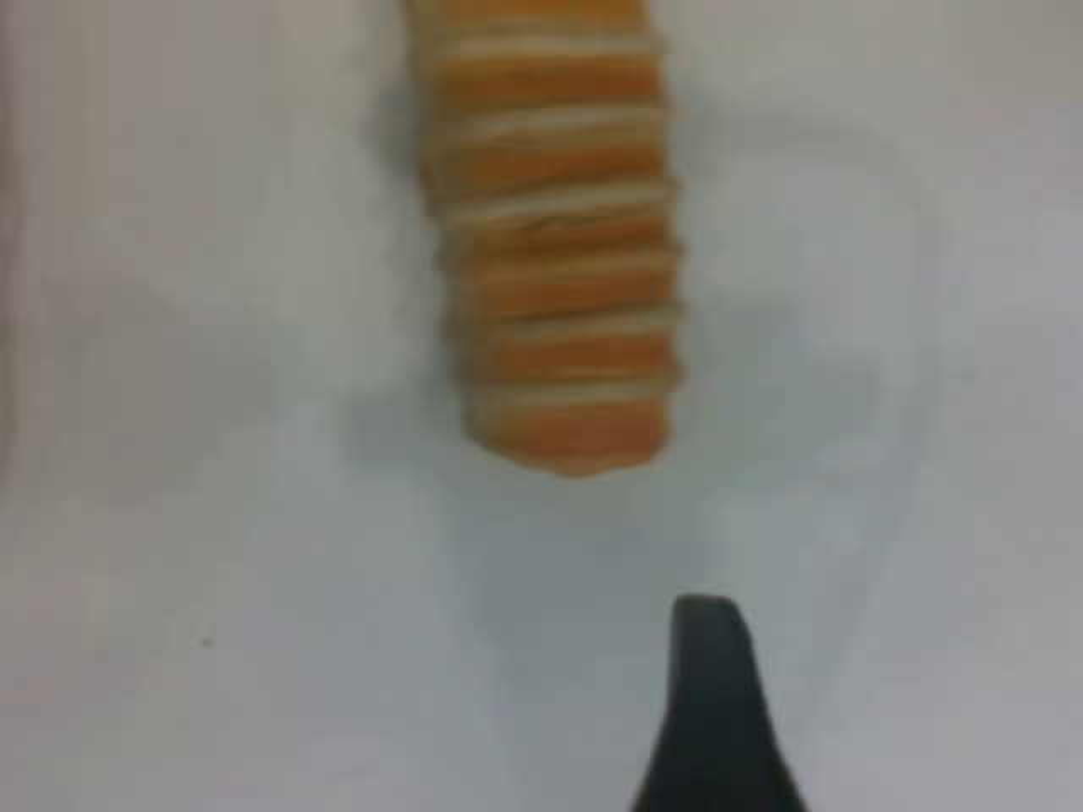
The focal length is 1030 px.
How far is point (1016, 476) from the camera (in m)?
0.33
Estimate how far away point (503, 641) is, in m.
0.30
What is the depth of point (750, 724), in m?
0.10
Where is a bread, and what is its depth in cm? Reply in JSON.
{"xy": [544, 92], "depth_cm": 24.7}
